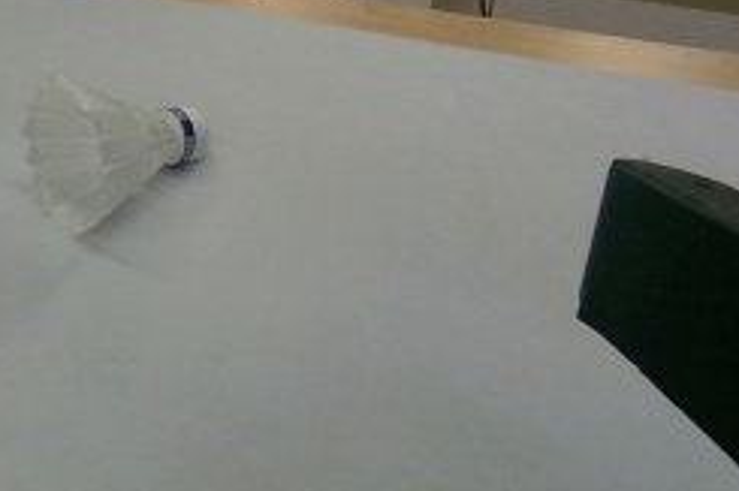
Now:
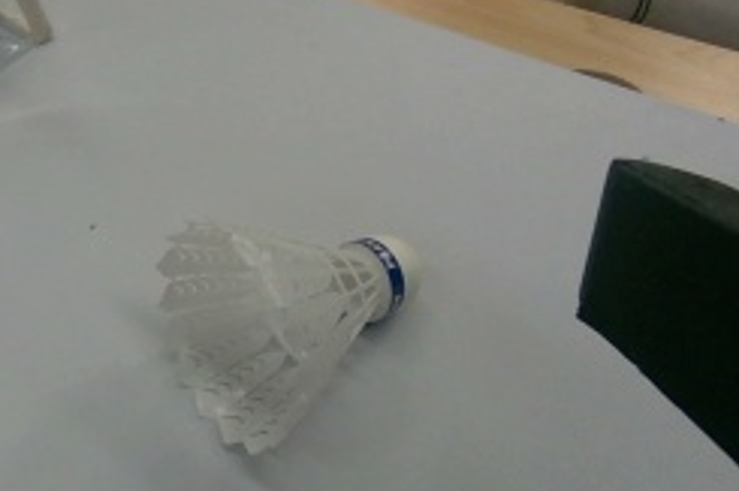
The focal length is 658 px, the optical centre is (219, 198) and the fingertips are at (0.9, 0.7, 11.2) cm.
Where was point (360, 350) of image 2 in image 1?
[168, 181]
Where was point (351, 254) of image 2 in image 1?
[159, 116]
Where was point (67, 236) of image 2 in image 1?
out of view
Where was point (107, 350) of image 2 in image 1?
out of view
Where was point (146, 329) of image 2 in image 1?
[21, 190]
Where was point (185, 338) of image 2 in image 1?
[49, 190]
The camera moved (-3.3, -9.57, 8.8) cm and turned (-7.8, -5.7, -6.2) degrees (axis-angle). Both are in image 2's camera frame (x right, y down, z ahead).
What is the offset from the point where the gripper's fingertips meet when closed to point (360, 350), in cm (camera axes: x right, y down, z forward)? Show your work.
Same point in image 1: (168, 181)
Lens distortion: small
With the camera's turn undone = (168, 181) rotated by (7.8, 5.7, 6.2) degrees = (240, 89)
Shift in y = 89 - 350 = -261 px
Pixels from centre = 89 - 198 = -109 px
Depth = (focal length × move down - pixels from centre × move ahead) / shift = (658 × (-9.57) - (-109) × 8.8) / (-261) = (-6297.06 - (-959.2)) / (-261) = -5337.86 / (-261) = 20.5 cm
Right of the camera = (x - centre x) × depth / focal length = (360 - 219) × 20.5 / 658 = 4.4 cm
Down from the camera = (y - centre y) × depth / focal length = (350 - 198) × 20.5 / 658 = 4.7 cm
Offset = (right, down, depth) - fingertips = (4.4, 4.7, 20.5) - (0.9, 0.7, 11.2) = (3.5, 4.0, 9.3) cm
Is that point where the fingertips would close? no
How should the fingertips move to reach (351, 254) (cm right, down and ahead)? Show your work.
Same point in image 1: (159, 116)
Lens distortion: small
With the camera's turn undone = (159, 116) rotated by (7.8, 5.7, 6.2) degrees = (238, 21)
Shift in y = 21 - 254 = -233 px
Pixels from centre = 21 - 198 = -177 px
Depth = (focal length × move down - pixels from centre × move ahead) / shift = (658 × (-9.57) - (-177) × 8.8) / (-233) = (-6297.06 - (-1557.6)) / (-233) = -4739.46 / (-233) = 20.3 cm
Right of the camera = (x - centre x) × depth / focal length = (351 - 219) × 20.3 / 658 = 4.1 cm
Down from the camera = (y - centre y) × depth / focal length = (254 - 198) × 20.3 / 658 = 1.7 cm
Offset = (right, down, depth) - fingertips = (4.1, 1.7, 20.3) - (0.9, 0.7, 11.2) = (3.2, 1.0, 9.1) cm
Is that point where the fingertips would close? no
